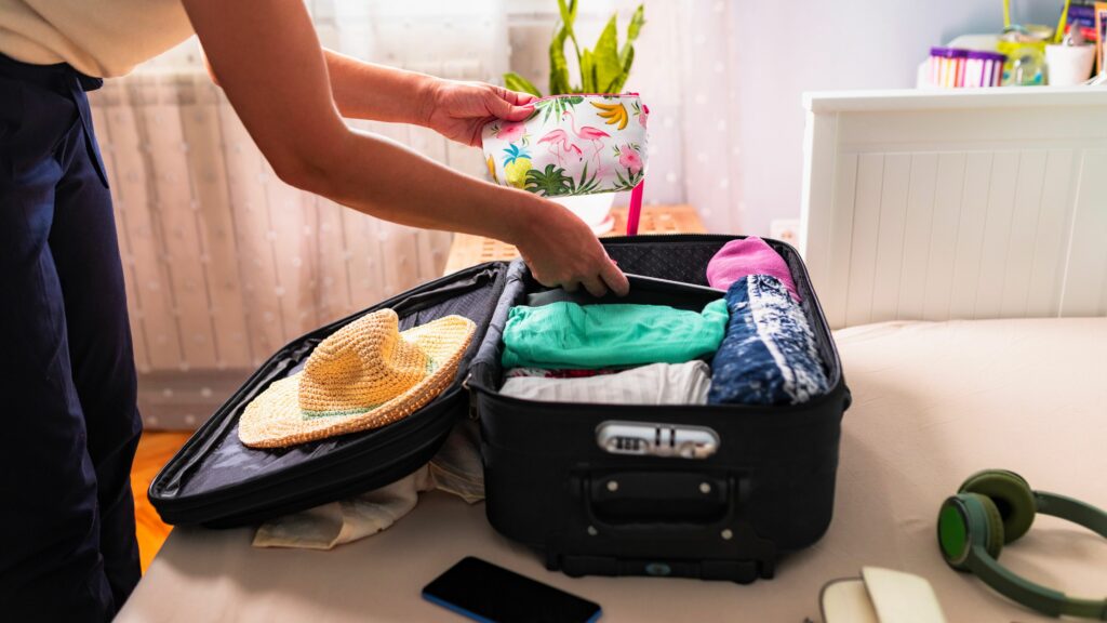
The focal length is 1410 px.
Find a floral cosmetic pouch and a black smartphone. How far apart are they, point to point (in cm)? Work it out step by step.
Floral cosmetic pouch: at (570, 146), depth: about 172.8 cm
Black smartphone: at (505, 596), depth: about 127.4 cm
Gap across the image: about 46.5 cm
Depth gap = 172.8 - 127.4 = 45.4 cm
Straight-line distance = sqrt(gap across the image^2 + depth gap^2) = sqrt(46.5^2 + 45.4^2) = 65.0 cm
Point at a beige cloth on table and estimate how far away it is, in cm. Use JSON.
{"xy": [382, 500], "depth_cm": 140.6}
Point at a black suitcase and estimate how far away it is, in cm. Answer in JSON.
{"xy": [559, 450], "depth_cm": 128.4}
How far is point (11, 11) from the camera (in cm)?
143.8
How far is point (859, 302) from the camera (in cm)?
192.9
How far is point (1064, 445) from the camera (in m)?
1.52
